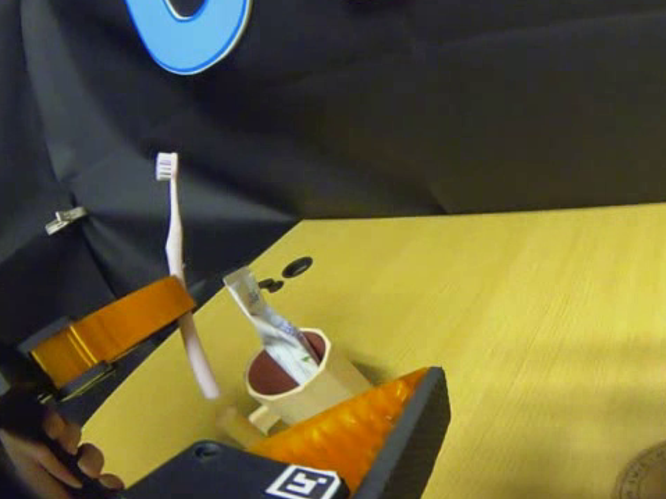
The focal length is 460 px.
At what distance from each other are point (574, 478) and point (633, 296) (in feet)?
0.62

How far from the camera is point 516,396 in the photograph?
30.5 centimetres

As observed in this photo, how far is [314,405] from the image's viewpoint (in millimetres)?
304

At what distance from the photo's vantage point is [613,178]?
1.263ft

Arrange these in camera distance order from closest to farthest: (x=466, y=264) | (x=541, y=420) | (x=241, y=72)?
(x=541, y=420)
(x=466, y=264)
(x=241, y=72)

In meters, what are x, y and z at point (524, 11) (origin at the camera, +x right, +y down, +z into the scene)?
(0.140, -0.222, 0.293)

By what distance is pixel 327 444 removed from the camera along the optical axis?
11.5 centimetres

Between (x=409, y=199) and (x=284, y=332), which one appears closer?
(x=284, y=332)

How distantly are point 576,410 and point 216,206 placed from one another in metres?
0.72

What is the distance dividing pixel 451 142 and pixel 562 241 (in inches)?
6.83

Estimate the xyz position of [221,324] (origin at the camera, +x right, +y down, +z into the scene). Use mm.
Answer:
(-169, 121, 629)

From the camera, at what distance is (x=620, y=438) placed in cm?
22.7

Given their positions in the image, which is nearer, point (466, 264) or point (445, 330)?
point (445, 330)

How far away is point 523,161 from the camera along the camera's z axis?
0.43 meters

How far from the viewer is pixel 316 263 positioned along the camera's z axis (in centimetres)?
65.0

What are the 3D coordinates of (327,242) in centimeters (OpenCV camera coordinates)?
(-0.9, -1.1, 68.7)

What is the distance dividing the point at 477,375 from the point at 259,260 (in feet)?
1.63

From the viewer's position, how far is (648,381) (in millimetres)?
245

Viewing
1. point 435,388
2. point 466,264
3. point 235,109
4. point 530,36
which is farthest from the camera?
point 235,109

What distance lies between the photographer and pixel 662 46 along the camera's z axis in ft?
0.81

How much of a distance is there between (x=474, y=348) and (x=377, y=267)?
212mm

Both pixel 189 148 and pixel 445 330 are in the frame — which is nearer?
pixel 445 330

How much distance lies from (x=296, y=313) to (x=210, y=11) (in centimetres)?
43.1
